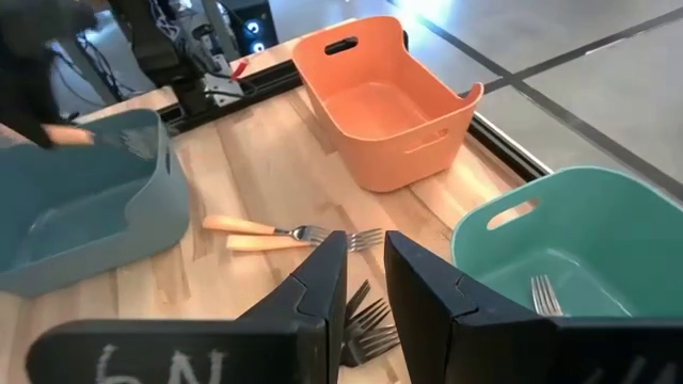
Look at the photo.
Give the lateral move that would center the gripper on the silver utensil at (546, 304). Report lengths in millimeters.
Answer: It's 200 mm to the right.
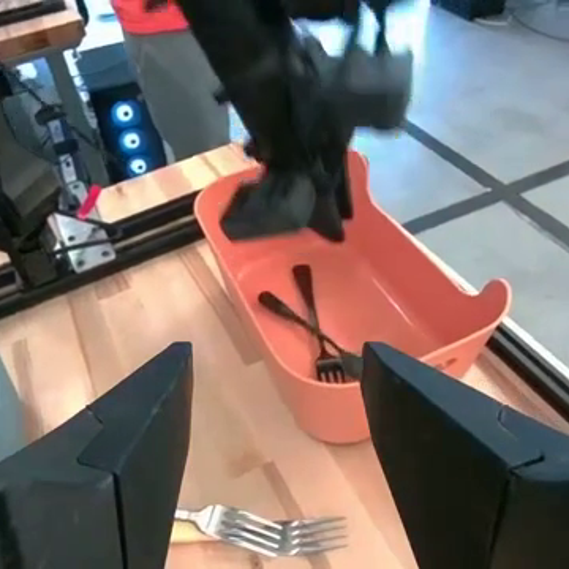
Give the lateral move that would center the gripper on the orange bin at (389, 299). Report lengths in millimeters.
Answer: It's 142 mm to the right.
